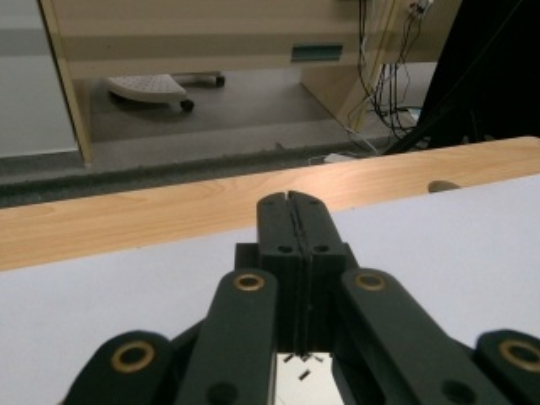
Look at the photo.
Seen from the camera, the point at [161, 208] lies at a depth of 36 cm.
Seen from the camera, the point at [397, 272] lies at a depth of 31 cm.
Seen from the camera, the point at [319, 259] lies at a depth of 8 cm.
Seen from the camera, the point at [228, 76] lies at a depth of 213 cm.
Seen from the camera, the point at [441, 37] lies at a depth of 151 cm.
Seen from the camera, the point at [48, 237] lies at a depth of 32 cm.
